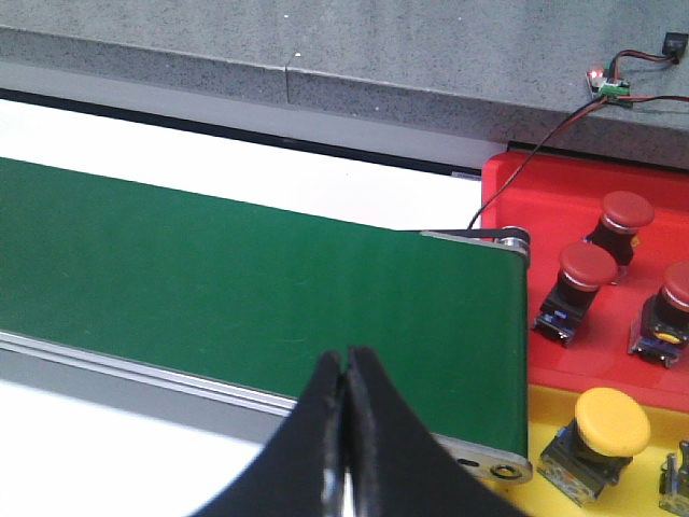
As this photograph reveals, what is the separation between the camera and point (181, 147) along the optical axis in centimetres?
57.5

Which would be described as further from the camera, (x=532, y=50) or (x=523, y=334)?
(x=532, y=50)

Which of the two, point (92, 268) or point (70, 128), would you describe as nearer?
point (92, 268)

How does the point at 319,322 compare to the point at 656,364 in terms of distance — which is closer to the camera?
the point at 319,322

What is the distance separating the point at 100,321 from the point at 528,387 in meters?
0.260

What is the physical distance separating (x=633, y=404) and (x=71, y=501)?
33.0 centimetres

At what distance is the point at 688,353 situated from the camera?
0.396 m

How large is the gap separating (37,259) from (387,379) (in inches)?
13.47

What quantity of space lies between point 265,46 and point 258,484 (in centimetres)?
52.0

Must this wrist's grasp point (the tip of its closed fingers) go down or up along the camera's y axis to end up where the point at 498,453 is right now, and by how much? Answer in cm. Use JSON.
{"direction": "down", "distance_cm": 7.6}

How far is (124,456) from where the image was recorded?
1.123ft

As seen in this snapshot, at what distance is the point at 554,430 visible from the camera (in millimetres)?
356

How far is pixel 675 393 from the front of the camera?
1.131ft

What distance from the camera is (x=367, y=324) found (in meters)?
0.333

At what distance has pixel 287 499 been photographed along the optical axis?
6.3cm

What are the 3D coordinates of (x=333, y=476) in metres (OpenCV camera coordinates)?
(-0.001, 0.030, 0.069)

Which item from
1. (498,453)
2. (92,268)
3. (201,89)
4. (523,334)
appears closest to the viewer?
(498,453)

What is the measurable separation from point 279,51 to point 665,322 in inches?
15.95

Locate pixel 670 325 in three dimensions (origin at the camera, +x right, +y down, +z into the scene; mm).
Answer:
(224, 54, 365)

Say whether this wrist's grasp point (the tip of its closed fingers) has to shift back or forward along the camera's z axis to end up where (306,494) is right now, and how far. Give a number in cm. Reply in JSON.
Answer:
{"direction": "back", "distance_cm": 5.2}

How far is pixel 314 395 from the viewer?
0.299ft

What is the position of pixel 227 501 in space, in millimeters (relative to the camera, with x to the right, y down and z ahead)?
(-14, 30, 64)

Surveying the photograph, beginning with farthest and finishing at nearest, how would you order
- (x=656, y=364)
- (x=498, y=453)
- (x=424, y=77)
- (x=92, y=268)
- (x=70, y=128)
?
(x=70, y=128), (x=424, y=77), (x=656, y=364), (x=92, y=268), (x=498, y=453)

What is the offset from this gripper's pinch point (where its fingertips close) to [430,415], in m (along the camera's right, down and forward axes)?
(0.046, 0.061, 0.176)

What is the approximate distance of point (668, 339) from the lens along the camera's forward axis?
36.5cm

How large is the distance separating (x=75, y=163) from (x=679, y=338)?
55.8cm

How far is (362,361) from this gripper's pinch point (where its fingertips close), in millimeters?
15
